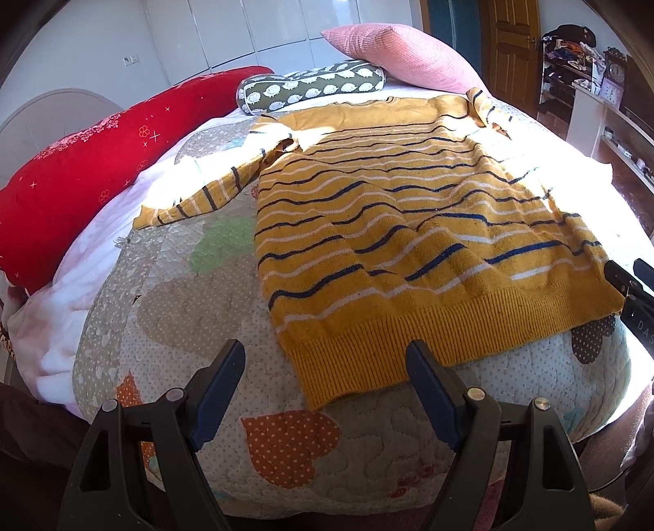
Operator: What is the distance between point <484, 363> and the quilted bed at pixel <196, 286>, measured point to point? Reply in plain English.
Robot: The distance of point <484, 363> from the quilted bed at pixel <196, 286> is about 0.243 m.
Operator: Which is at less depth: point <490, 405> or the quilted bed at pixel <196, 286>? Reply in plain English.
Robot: Between point <490, 405> and the quilted bed at pixel <196, 286>, the one more in the foreground is point <490, 405>.
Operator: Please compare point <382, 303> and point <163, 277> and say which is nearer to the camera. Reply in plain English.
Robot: Out of point <382, 303> and point <163, 277>, closest to the camera is point <382, 303>.
